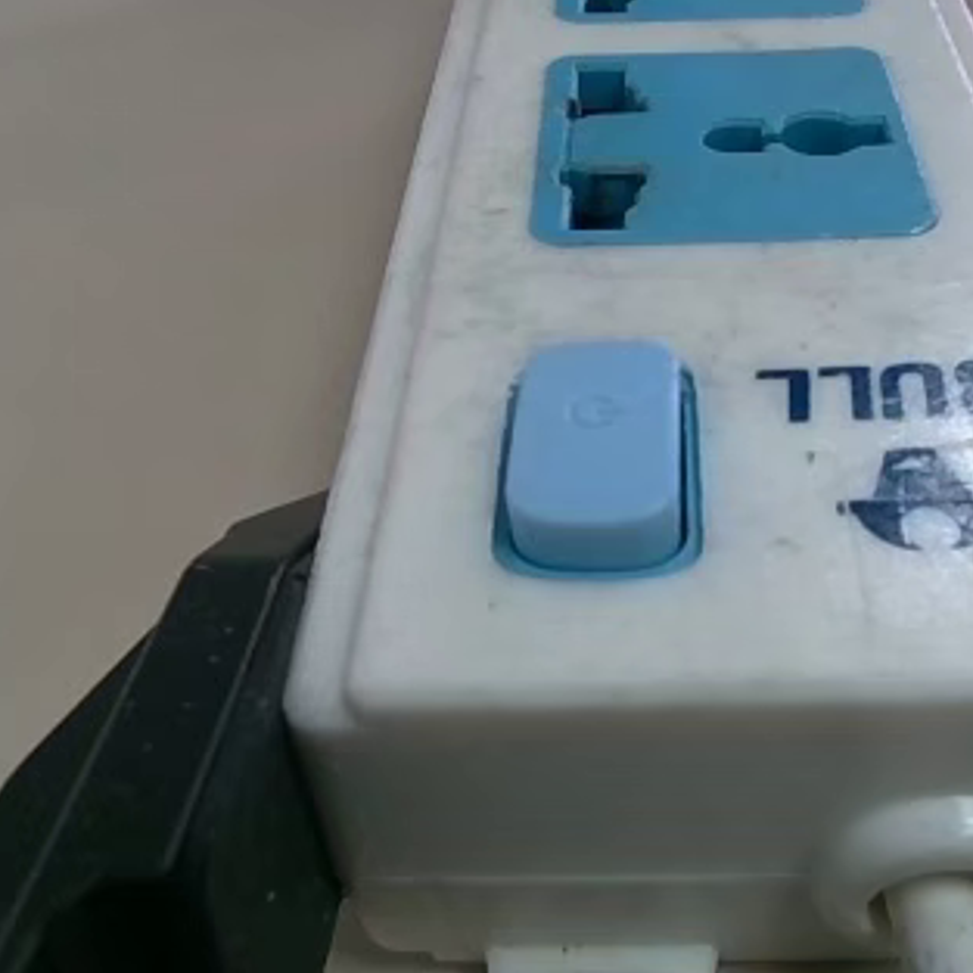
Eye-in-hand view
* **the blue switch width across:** 1.1 centimeters
